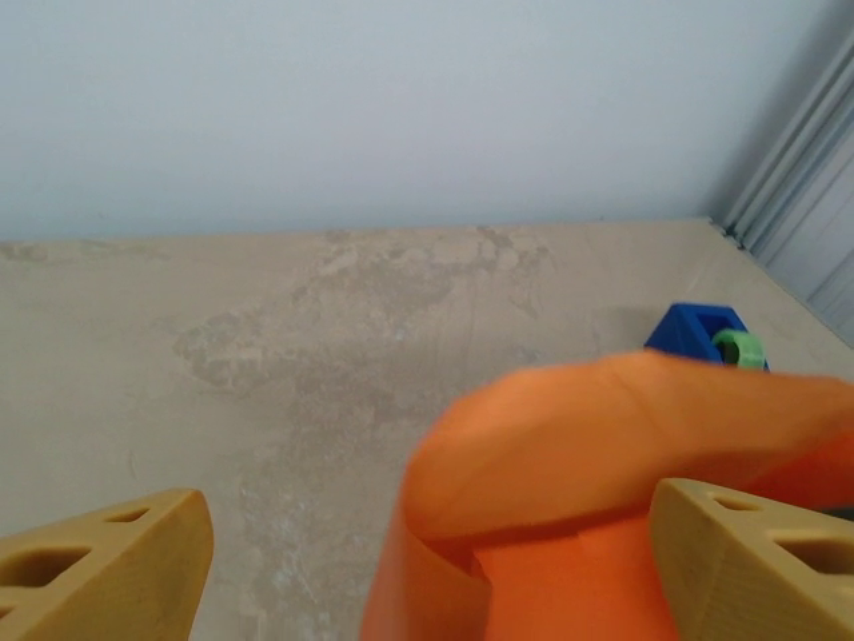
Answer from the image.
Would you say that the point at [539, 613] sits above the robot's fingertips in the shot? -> No.
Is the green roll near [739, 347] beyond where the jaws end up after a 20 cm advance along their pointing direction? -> Yes.
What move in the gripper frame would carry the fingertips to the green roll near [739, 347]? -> Right: 24.0 cm, then down: 12.2 cm, then forward: 27.6 cm.
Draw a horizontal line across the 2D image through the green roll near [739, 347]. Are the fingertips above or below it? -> Below.
